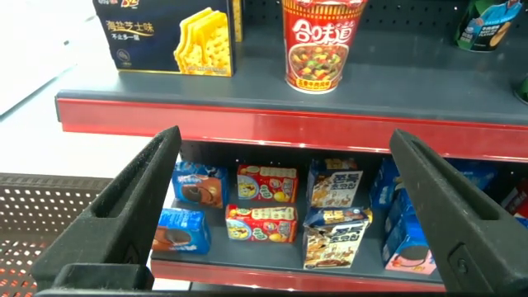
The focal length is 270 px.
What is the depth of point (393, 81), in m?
0.357
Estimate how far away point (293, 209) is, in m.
0.581
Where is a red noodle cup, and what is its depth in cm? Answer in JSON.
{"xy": [322, 21], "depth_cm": 26.3}
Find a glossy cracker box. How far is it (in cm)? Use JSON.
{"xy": [171, 36], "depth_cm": 32.2}
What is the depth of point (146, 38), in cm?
32.5
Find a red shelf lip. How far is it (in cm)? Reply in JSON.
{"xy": [266, 127], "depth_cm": 30.5}
